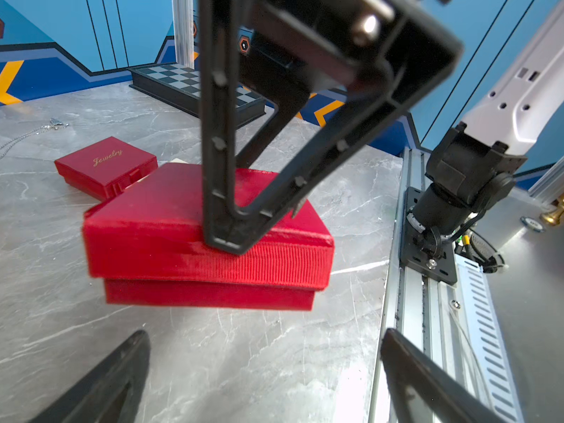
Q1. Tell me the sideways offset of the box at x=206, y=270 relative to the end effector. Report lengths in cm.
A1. 2.1 cm to the left to line up with the box at x=206, y=270.

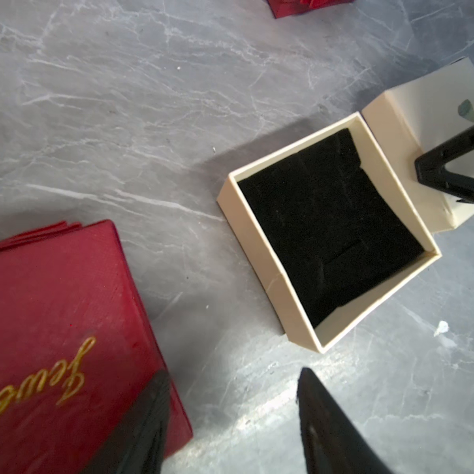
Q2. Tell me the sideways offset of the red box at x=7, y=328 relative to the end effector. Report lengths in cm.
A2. 7.5 cm to the left to line up with the red box at x=7, y=328.

